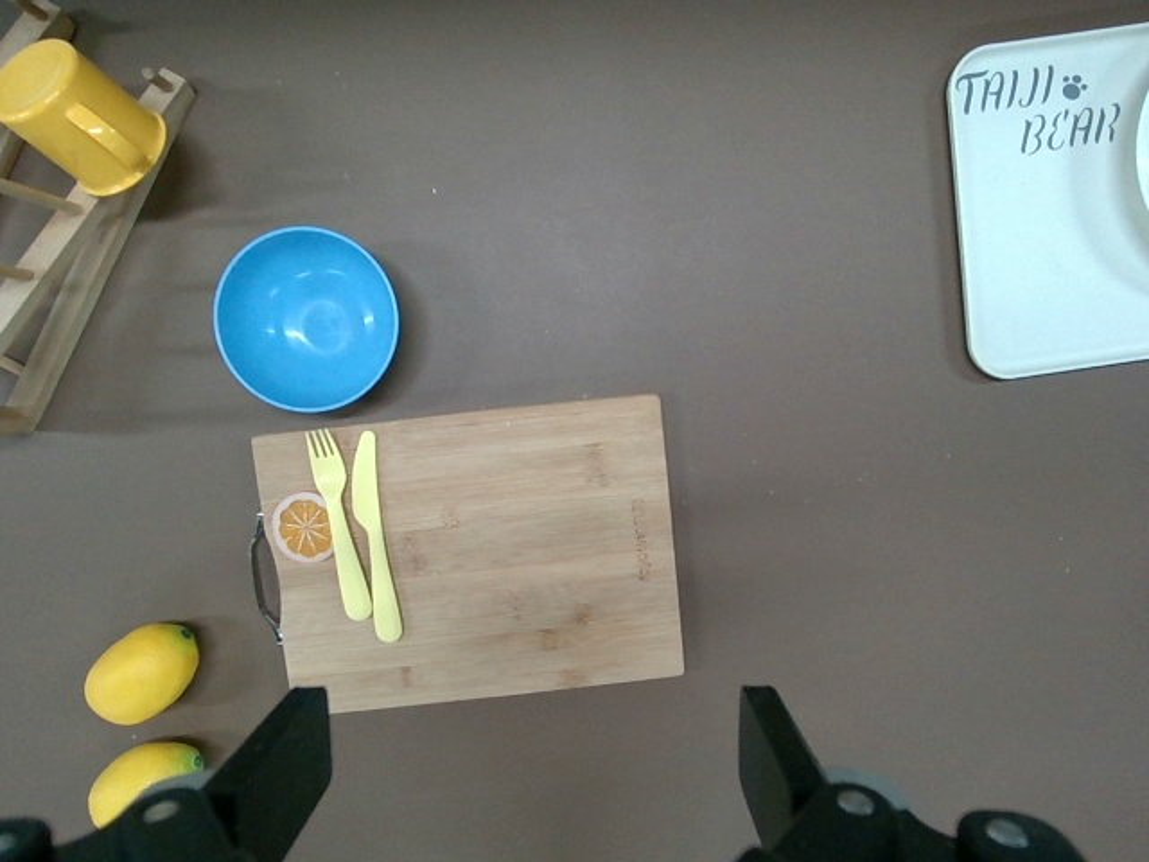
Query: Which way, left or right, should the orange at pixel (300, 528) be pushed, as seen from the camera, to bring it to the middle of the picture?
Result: Right.
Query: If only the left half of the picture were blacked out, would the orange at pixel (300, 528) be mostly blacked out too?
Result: Yes.
